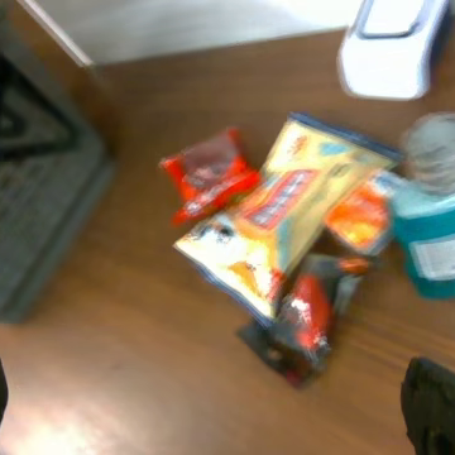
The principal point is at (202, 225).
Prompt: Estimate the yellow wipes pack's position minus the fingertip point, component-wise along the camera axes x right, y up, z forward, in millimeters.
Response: (46, 17, 307)

